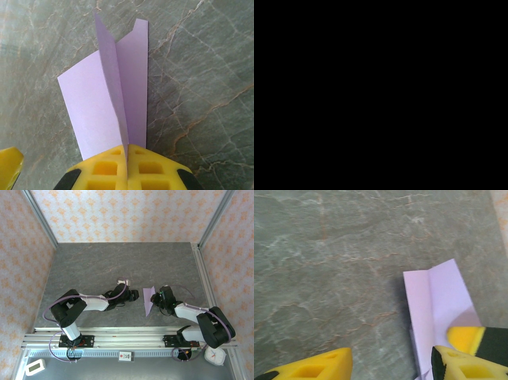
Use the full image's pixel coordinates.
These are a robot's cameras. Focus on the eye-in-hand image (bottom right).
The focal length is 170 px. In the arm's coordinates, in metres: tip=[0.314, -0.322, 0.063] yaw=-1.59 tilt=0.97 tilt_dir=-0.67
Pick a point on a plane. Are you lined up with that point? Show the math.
Plane: at (438, 296)
Where the gripper would land, going straight down: (349, 350)
Offset right in the picture ≈ 0.099 m
Offset up in the picture ≈ 0.055 m
Picture right, in the arm's axes = (cos(yaw), sin(yaw)) = (cos(-1.59), sin(-1.59)) = (-0.019, -1.000)
Picture up, in the arm's axes = (-sin(yaw), cos(yaw)) = (1.000, -0.019)
Move = offset right × picture right + offset up × picture up = 0.099 × (-0.019, -1.000) + 0.055 × (1.000, -0.019) = (0.053, -0.100) m
Target = tip + move = (0.314, -0.322) + (0.053, -0.100) = (0.367, -0.422) m
Distance to move = √(0.053² + (-0.100)²) = 0.113 m
Lined up (within 0.02 m)? 0.113 ≥ 0.02, so no
